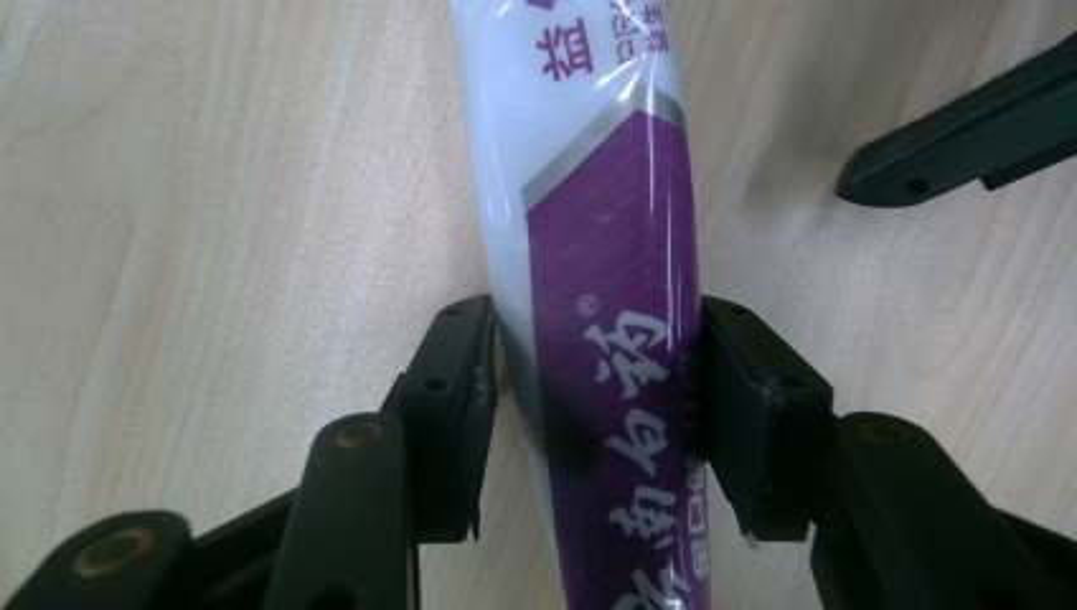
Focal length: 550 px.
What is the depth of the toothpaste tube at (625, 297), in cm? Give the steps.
Actual span ≈ 2.9 cm
Edge pixels: (501, 315), (698, 288)
Span in pixels = sqrt((698 - 501)^2 + (315 - 288)^2) = 199 px
Depth = focal length * actual span / span in pixels = 550 * 2.9 / 199 = 8.0 cm
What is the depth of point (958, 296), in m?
0.12
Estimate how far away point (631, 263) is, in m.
0.07
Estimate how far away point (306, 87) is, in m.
0.10
